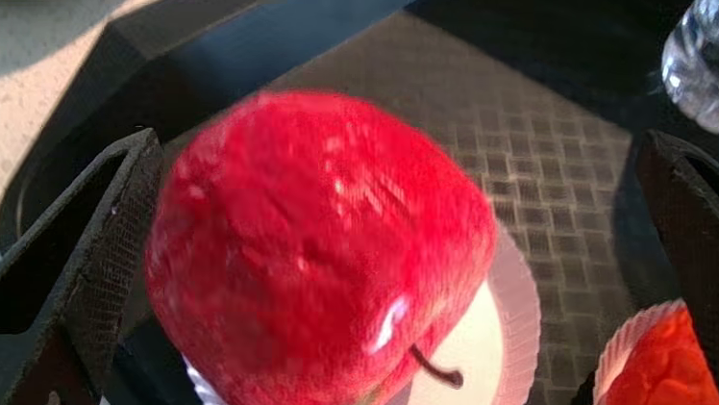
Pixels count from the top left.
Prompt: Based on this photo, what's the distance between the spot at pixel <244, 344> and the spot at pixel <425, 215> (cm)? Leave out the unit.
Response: 4.4

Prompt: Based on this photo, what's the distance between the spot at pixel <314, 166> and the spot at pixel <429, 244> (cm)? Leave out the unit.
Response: 2.8

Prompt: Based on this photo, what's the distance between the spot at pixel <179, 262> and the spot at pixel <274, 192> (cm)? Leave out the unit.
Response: 2.4

